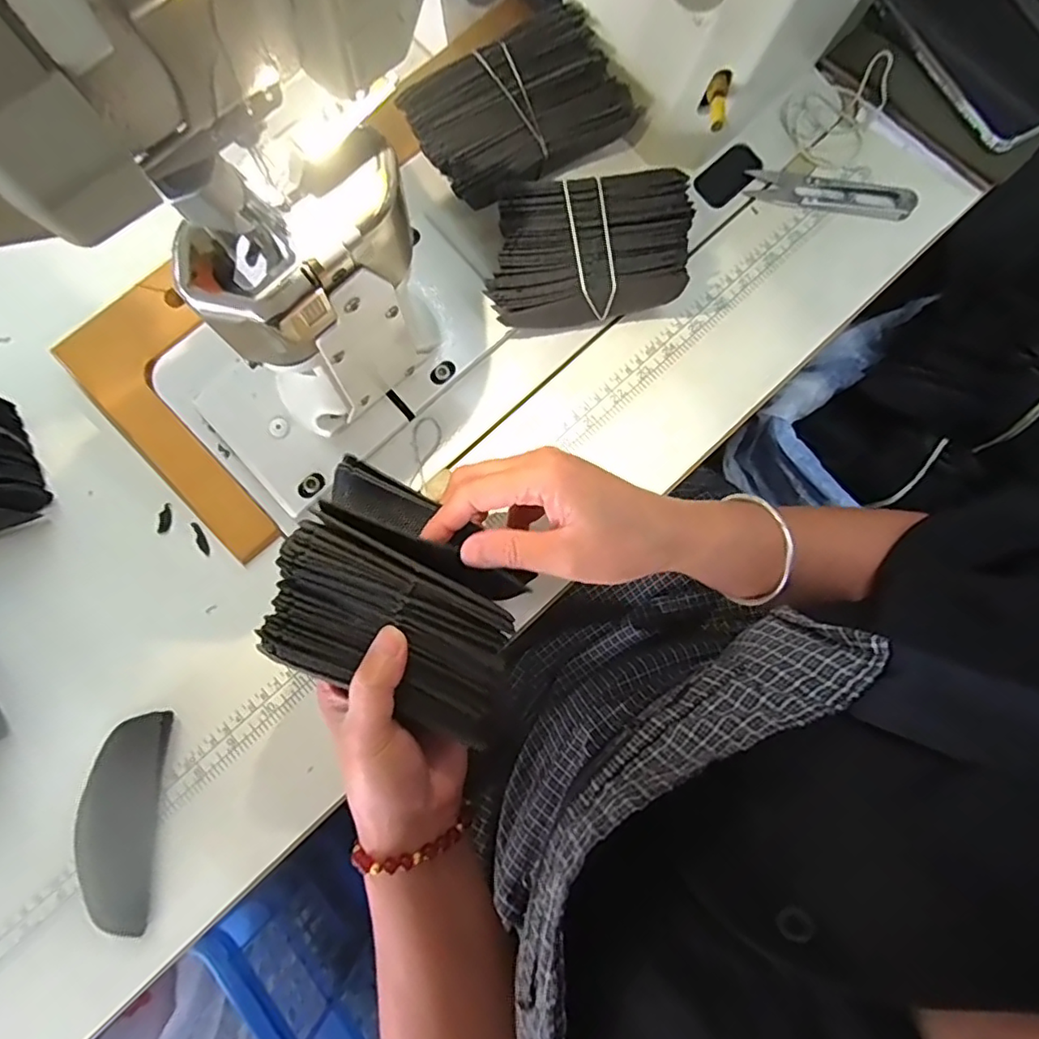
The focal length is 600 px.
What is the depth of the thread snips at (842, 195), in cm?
43.1
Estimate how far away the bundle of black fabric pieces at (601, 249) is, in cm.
39.9
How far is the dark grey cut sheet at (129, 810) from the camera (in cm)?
35.9
